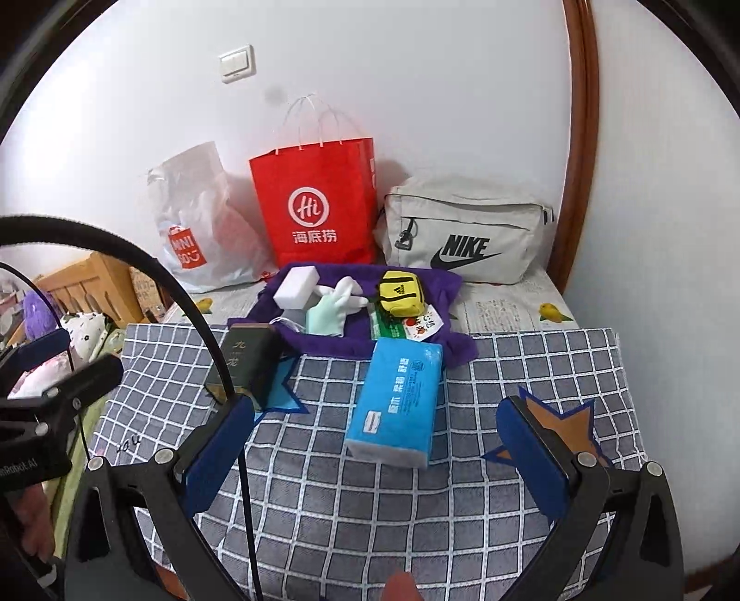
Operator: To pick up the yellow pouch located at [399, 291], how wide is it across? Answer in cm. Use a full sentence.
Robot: Measured across, the yellow pouch located at [399, 291] comes to 7.4 centimetres.
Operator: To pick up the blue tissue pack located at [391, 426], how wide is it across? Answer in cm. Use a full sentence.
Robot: Measured across, the blue tissue pack located at [391, 426] comes to 8.6 centimetres.
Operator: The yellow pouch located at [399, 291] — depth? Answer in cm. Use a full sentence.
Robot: From where the picture was taken, the yellow pouch located at [399, 291] is about 48.7 centimetres away.
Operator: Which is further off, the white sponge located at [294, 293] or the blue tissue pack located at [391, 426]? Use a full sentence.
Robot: Between the white sponge located at [294, 293] and the blue tissue pack located at [391, 426], the object deeper in the scene is the white sponge.
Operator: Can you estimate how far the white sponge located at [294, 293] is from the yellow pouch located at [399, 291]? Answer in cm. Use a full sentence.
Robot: The distance of the yellow pouch located at [399, 291] from the white sponge located at [294, 293] is about 17.8 centimetres.
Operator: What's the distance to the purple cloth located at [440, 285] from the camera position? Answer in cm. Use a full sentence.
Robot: The distance from the camera to the purple cloth located at [440, 285] is 50.6 centimetres.
